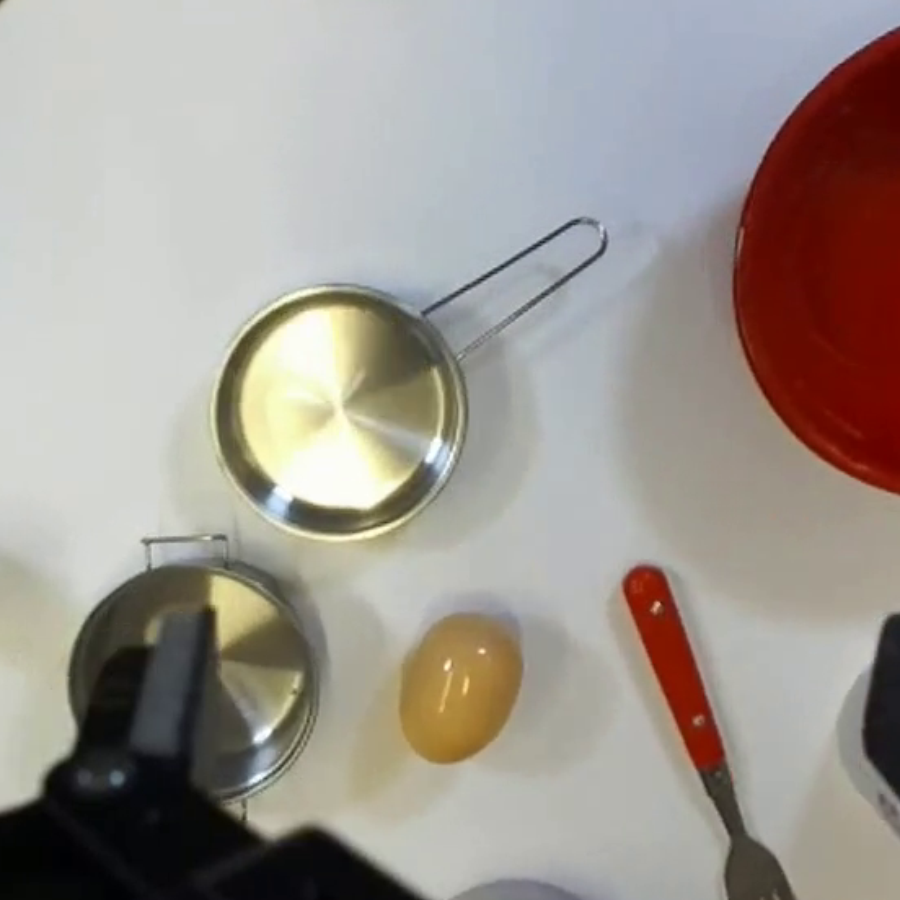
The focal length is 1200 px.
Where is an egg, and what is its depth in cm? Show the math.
Pixel: (462, 688)
Opposite edges: (460, 613), (460, 760)
Span in pixels = 760 - 613 = 147 px
Physical span: about 6.2 cm
Distance = focal length * physical span / span in pixels = 1200 * 6.2 / 147 = 50.6 cm
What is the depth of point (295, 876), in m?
0.095
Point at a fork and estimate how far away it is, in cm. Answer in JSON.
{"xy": [679, 683], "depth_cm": 49.2}
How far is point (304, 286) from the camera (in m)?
0.462
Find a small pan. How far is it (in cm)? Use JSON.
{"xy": [338, 413], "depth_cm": 49.1}
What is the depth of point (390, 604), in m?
0.511
